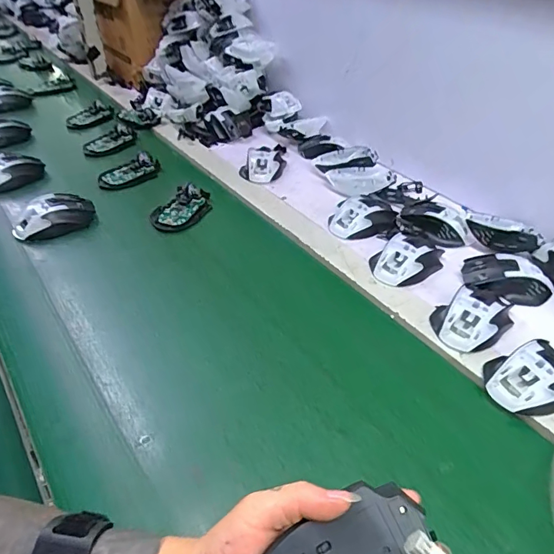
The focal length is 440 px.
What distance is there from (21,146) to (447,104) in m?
0.86

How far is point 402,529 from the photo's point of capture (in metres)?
0.25

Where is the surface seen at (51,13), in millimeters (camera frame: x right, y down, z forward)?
(-817, -946, 1684)

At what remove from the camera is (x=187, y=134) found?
965 mm

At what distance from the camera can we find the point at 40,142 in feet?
3.10

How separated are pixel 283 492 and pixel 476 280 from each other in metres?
0.44

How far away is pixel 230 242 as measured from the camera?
642 mm

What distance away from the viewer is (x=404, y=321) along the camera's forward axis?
535 millimetres

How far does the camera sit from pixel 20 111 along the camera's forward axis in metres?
1.06

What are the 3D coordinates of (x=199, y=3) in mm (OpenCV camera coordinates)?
(-169, -594, 1019)

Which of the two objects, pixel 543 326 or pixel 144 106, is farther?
pixel 144 106

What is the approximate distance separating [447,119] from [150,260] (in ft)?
2.30

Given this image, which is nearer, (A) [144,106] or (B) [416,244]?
(B) [416,244]

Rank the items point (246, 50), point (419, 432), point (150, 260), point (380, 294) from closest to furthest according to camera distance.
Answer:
point (419, 432) → point (380, 294) → point (150, 260) → point (246, 50)

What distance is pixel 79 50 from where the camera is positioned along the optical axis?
1.31 meters

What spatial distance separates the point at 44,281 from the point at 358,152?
0.58 meters

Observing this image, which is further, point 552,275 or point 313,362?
point 552,275

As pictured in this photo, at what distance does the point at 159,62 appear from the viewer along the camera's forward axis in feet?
3.72

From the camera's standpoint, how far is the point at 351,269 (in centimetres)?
61.2

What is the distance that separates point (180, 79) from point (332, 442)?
919 millimetres

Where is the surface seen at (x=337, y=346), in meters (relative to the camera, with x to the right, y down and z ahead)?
(0.070, 0.081, 0.506)

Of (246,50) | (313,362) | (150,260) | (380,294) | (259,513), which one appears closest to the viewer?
(259,513)

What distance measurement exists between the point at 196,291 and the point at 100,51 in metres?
0.95
